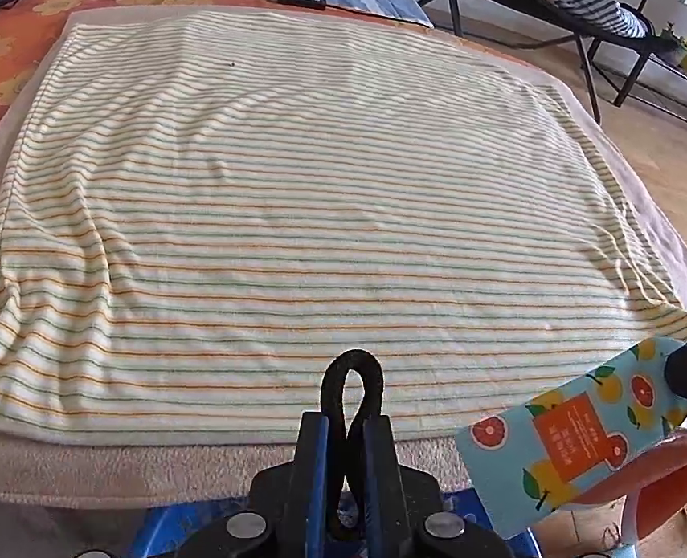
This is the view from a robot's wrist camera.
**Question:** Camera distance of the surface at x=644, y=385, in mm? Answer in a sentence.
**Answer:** The depth is 144 mm.

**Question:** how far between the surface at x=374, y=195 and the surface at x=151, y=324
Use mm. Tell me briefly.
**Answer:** Roughly 179 mm in a straight line.

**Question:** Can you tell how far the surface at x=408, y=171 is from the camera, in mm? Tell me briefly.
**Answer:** 374 mm.

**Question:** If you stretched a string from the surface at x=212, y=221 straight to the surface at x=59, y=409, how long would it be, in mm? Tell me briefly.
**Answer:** Approximately 144 mm.

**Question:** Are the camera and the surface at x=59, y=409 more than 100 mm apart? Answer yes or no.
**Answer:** Yes.

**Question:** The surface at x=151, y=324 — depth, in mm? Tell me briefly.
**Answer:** Approximately 240 mm.

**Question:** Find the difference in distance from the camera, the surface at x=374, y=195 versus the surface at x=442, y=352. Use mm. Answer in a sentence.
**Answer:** I'd say 70 mm.

